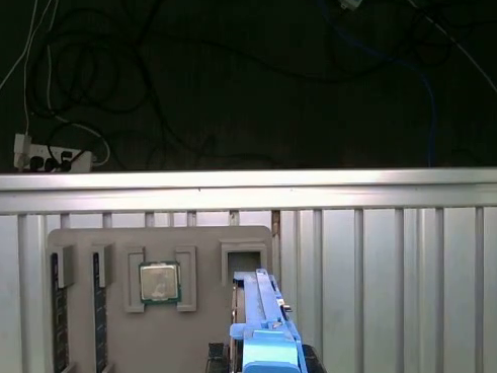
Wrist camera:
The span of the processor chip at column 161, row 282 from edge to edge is 36 millimetres.
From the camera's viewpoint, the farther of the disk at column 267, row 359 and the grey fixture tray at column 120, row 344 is the grey fixture tray.
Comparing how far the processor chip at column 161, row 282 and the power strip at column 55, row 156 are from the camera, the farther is the power strip.
